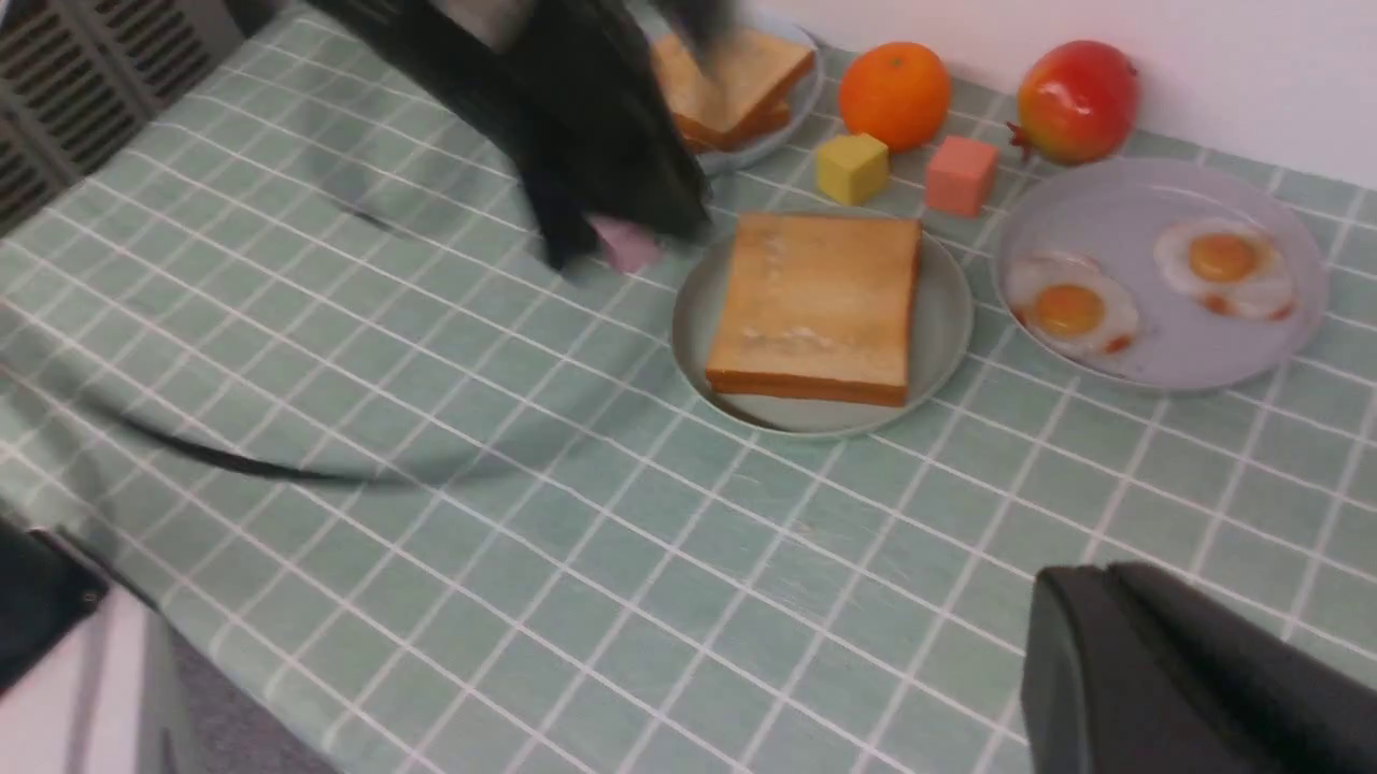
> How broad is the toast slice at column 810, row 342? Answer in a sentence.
That'd be about 11.1 cm.
